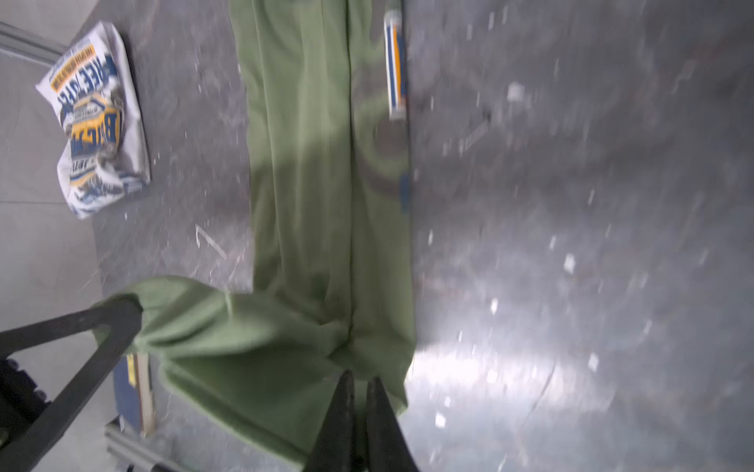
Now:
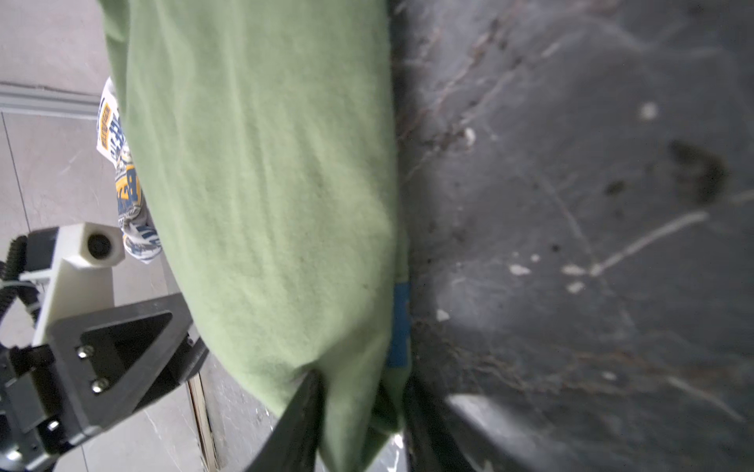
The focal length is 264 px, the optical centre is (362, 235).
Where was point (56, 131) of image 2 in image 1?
out of view
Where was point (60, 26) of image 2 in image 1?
out of view
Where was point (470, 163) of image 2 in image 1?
[432, 112]
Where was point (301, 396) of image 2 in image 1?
on the gripper
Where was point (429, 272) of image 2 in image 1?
[412, 157]
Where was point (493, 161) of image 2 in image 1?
[440, 112]
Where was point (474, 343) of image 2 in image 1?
[429, 182]
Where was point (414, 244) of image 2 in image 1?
[407, 146]
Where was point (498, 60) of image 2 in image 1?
[443, 79]
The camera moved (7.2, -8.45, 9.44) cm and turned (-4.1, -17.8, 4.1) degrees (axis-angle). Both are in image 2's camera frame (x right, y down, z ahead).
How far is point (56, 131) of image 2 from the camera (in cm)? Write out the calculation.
Match in image 1: out of view, so can't triangulate
Estimated depth ≈ 52.3 cm
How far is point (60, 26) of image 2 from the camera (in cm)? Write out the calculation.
Match in image 1: out of view, so can't triangulate
Estimated depth ≈ 38.7 cm
